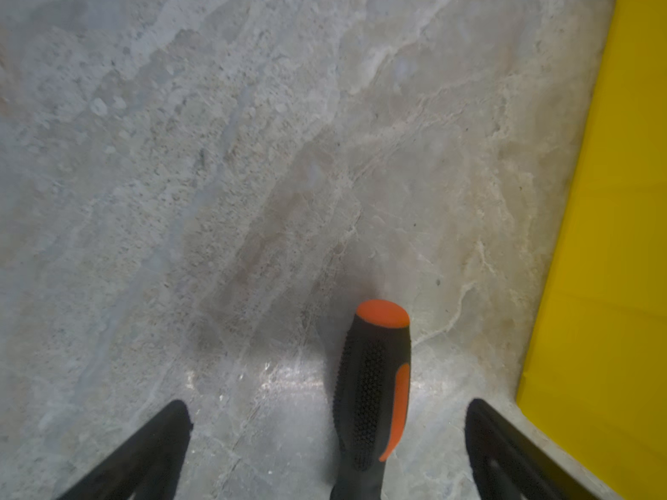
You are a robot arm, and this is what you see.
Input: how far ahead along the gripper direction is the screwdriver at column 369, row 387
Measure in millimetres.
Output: approximately 18 millimetres
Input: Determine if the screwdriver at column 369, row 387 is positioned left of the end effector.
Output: no
